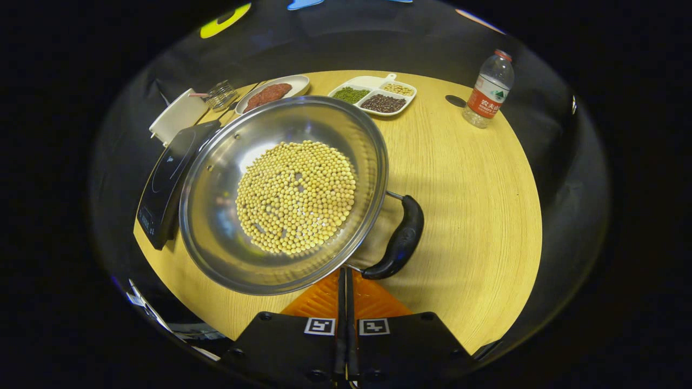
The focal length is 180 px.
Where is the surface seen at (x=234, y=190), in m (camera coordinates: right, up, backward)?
(-0.162, 0.013, -0.212)

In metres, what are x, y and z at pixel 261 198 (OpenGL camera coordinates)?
(-0.110, 0.001, -0.203)

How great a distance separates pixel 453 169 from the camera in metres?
0.208

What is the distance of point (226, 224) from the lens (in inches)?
7.42

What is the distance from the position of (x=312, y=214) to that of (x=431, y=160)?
17.9 cm

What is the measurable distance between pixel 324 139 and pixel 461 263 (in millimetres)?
246

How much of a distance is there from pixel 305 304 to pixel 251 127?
25.8 centimetres

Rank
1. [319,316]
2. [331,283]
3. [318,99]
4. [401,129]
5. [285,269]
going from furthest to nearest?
1. [401,129]
2. [318,99]
3. [285,269]
4. [331,283]
5. [319,316]

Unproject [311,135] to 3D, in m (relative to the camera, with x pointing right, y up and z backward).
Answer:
(-0.050, 0.099, -0.221)

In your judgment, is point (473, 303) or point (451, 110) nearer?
point (473, 303)

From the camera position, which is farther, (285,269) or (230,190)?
(230,190)

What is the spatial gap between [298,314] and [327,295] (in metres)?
0.027

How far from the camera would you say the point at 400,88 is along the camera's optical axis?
288 mm

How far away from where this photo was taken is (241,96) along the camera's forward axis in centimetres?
41.5

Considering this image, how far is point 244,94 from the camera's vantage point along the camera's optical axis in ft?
1.375

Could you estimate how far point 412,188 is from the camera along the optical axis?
0.206 m

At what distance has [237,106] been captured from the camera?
324 millimetres

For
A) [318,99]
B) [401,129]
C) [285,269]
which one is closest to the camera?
[285,269]

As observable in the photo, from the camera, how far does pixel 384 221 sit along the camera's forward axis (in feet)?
0.631

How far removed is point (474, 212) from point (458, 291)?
0.115 m

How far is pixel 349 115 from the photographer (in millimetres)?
170

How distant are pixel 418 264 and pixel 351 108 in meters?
0.207

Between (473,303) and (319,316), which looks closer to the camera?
(319,316)
